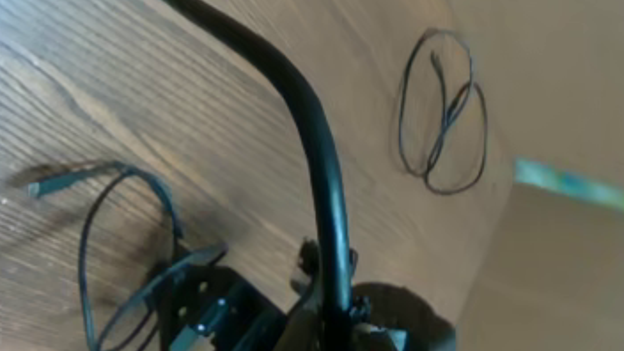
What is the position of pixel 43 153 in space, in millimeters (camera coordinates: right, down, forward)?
(-171, -15, 377)

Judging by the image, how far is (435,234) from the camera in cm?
90.9

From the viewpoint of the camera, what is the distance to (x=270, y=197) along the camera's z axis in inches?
22.31

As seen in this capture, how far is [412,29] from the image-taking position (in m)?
0.691

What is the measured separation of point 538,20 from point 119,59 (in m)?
0.517

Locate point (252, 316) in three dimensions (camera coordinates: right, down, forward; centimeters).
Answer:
(-4.0, 9.6, 40.8)

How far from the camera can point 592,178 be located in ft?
3.399

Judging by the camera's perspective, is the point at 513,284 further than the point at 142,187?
Yes

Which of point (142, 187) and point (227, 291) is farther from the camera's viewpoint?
point (142, 187)

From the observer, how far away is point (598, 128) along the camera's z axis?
0.863 m

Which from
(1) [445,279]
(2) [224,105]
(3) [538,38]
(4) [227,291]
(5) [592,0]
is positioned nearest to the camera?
(4) [227,291]

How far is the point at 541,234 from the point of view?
1.099 m

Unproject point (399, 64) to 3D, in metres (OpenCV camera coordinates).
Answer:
(0.107, -0.135, 0.690)

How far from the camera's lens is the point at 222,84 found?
0.478m

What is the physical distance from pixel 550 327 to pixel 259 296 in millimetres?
791

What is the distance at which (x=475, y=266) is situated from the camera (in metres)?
1.106

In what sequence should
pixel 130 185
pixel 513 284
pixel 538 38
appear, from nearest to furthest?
pixel 130 185, pixel 538 38, pixel 513 284

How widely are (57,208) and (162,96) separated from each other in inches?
4.19

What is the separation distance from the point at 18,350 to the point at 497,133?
0.827 m

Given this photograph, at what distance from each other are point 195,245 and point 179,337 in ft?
0.400

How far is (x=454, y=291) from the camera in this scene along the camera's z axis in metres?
1.042

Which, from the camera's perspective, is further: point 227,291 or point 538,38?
point 538,38

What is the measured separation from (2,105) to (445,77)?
589 millimetres
